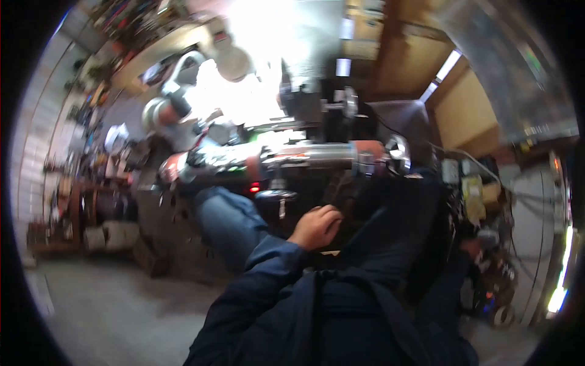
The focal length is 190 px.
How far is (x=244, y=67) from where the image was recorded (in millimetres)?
291

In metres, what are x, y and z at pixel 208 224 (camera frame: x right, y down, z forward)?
(-0.247, 0.103, 0.470)

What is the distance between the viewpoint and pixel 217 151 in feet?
1.659

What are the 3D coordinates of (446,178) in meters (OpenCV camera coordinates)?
(0.546, -0.033, 0.532)

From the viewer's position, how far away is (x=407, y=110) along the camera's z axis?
1.007 metres

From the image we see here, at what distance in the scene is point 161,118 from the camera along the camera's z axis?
45.7 cm

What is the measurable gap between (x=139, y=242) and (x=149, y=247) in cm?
15.7

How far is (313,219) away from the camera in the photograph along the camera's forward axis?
0.431m

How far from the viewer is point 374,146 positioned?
355 mm

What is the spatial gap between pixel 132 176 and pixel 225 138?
186.3 centimetres

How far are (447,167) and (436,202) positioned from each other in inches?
5.99

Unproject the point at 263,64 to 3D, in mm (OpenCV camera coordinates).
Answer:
(-115, -411, 524)

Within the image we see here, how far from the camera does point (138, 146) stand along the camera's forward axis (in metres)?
0.514

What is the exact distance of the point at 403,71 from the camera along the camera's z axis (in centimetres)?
82.7

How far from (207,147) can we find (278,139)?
228 millimetres

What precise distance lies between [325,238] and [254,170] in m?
0.231

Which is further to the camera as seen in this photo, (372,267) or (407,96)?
(407,96)

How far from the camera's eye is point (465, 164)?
0.513m

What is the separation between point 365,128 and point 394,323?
2.735 ft
